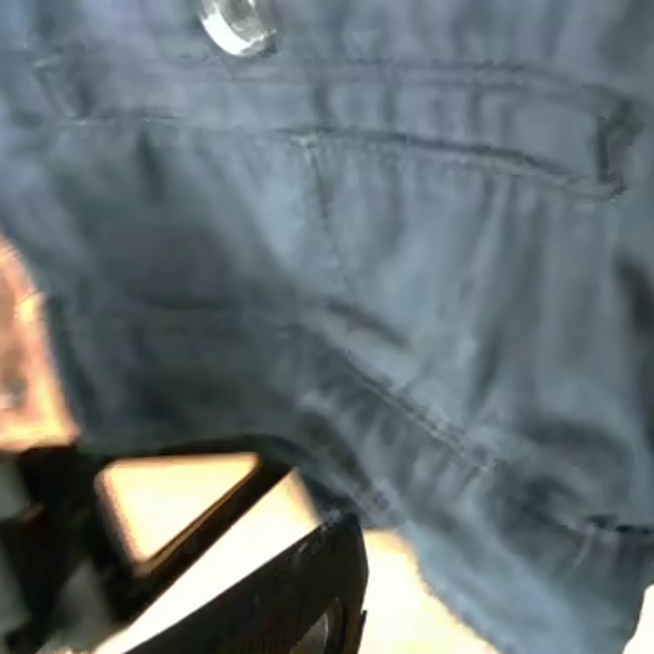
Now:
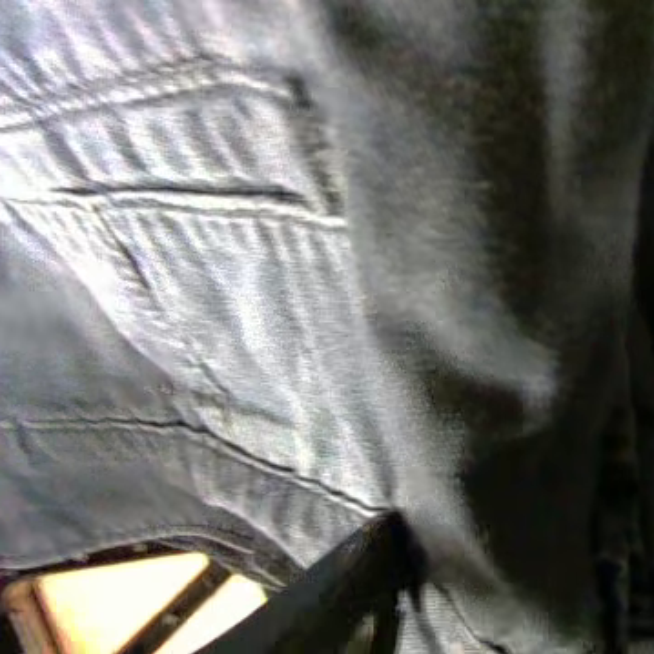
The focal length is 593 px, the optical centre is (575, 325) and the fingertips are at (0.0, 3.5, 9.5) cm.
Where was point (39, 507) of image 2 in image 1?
[139, 404]
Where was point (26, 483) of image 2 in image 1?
[132, 382]
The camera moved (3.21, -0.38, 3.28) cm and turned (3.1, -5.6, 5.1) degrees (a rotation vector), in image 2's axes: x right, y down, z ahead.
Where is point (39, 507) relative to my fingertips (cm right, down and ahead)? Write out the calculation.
In image 1: (139, 404)
Lens distortion: small
Without the rotation = (139, 404) rotated by (-3.1, 5.6, -5.1) degrees = (228, 465)
Shift in x = 228 - 39 = 189 px
Pixels from centre = 228 - 575 = -347 px
Depth = (focal length * move right - pixels from centre * move ahead) / shift = (593 * 3.21 - (-347) * 3.28) / 189 = (1903.53 - (-1138.16)) / 189 = 3041.69 / 189 = 16.1 cm
Right of the camera ~ -14.7 cm
Down from the camera ~ 5.0 cm
Offset = (right, down, depth) - fingertips = (-14.7, 5.0, 16.1) - (0.0, 3.5, 9.5) = (-14.7, 1.5, 6.6) cm
Would the fingertips close on that exact spot? no
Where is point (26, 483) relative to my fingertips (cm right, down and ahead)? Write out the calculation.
In image 1: (132, 382)
Lens distortion: small
Without the rotation = (132, 382) rotated by (-3.1, 5.6, -5.1) degrees = (221, 444)
Shift in x = 221 - 26 = 195 px
Pixels from centre = 221 - 575 = -354 px
Depth = (focal length * move right - pixels from centre * move ahead) / shift = (593 * 3.21 - (-354) * 3.28) / 195 = (1903.53 - (-1161.12)) / 195 = 3064.65 / 195 = 15.7 cm
Right of the camera ~ -14.7 cm
Down from the camera ~ 4.2 cm
Offset = (right, down, depth) - fingertips = (-14.7, 4.2, 15.7) - (0.0, 3.5, 9.5) = (-14.7, 0.7, 6.2) cm
Would the fingertips close on that exact spot? no
